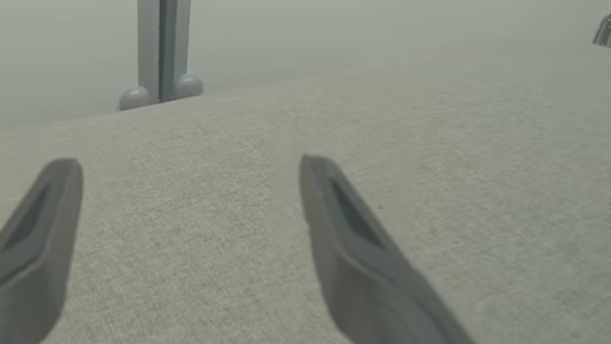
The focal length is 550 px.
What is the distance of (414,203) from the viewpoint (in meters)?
0.29

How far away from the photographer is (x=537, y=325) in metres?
0.23

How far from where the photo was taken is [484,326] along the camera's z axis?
225 mm

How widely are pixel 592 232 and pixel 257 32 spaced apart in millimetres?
517

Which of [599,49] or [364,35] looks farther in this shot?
[364,35]

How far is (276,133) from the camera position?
0.34 metres

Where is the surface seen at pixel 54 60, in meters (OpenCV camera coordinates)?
(-0.275, -0.122, 0.560)

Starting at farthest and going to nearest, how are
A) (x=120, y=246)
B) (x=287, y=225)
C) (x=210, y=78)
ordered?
(x=210, y=78) > (x=287, y=225) > (x=120, y=246)

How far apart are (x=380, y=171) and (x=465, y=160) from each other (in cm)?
5.6

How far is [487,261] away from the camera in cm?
25.8

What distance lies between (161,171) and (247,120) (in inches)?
3.31

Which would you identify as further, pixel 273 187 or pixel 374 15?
pixel 374 15

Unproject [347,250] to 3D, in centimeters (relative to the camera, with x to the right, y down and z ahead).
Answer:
(0.6, 1.2, 8.8)

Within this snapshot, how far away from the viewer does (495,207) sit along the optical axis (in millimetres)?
298

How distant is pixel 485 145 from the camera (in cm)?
35.9

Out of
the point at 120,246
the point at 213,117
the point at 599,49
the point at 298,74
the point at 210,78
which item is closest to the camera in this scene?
the point at 120,246

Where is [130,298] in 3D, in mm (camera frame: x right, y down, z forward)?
(-66, 49, 203)

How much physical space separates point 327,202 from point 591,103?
42.1 centimetres

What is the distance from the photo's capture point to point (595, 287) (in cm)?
25.7

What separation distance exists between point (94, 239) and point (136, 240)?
0.060ft

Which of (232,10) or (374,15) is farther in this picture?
(374,15)

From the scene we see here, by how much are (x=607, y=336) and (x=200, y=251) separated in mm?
160

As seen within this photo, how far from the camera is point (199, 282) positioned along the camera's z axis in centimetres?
21.7
